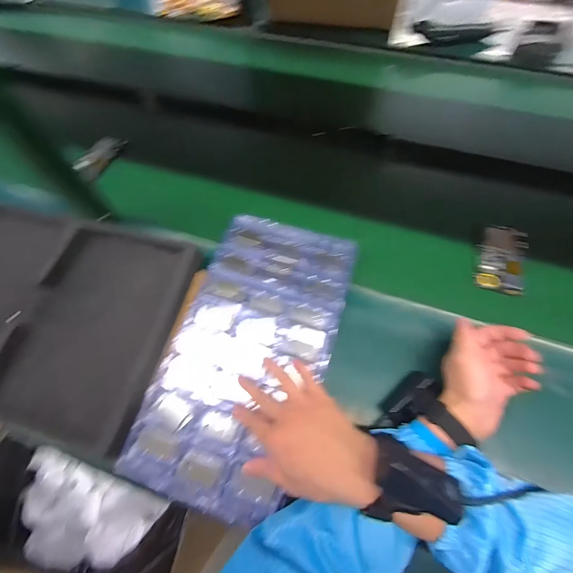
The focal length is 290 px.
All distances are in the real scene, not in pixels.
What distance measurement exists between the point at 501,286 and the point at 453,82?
58.3 centimetres

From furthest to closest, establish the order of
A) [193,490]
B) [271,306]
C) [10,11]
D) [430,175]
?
1. [10,11]
2. [430,175]
3. [271,306]
4. [193,490]

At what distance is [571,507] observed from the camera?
9.55 inches

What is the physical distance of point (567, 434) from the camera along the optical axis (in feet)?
1.44

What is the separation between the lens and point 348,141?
0.61 metres

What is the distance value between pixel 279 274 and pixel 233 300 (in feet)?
0.26

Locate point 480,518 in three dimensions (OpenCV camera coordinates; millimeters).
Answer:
(155, 185, 234)

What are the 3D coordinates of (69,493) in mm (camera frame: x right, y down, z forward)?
(-461, 440, 622)

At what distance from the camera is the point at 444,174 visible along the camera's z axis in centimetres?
56.4

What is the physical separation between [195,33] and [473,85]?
0.76 meters

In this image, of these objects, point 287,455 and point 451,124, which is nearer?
point 287,455

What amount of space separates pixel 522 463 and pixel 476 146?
2.188 ft

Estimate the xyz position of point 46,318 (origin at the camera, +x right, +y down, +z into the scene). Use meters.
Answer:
(-0.361, 0.048, 0.440)

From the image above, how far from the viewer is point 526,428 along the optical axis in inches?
18.23

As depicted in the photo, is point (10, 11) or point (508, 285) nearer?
point (508, 285)

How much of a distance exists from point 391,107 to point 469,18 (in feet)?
1.04

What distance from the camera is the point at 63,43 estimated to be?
2.868 feet

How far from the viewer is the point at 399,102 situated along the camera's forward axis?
2.514 feet

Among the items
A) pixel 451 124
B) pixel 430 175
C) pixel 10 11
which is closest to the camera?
pixel 430 175

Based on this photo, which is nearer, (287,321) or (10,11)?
(287,321)

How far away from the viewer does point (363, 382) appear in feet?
1.36

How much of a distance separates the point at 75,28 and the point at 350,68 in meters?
0.97

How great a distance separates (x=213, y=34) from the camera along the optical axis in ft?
2.67
